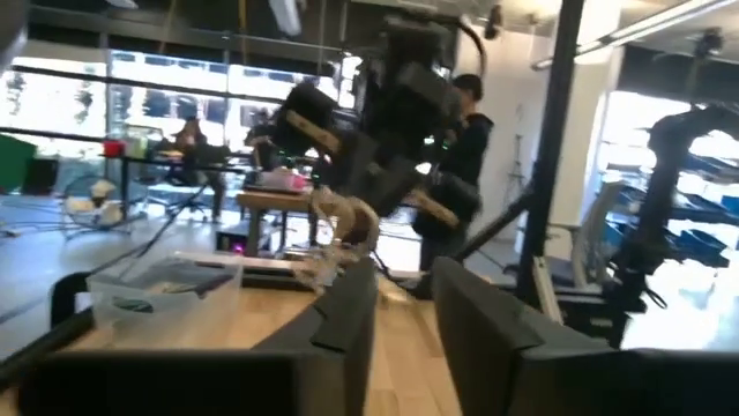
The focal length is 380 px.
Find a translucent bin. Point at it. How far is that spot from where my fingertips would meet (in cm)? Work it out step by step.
Where the fingertips would meet: at (406, 277), depth ~ 11.0 cm
Translucent bin: at (165, 301), depth ~ 46.2 cm
Forward = object depth - fingertip depth = 46.2 - 11.0 = 35.2 cm
Right of the fingertips ~ -26.6 cm
Down from the fingertips ~ 9.2 cm
Total distance = sqrt(forward**2 + right**2 + down**2) = sqrt(35.2**2 + (-26.6)**2 + 9.2**2) = 45.1 cm
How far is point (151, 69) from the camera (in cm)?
374.0
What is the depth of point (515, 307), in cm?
7.3
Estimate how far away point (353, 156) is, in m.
0.297
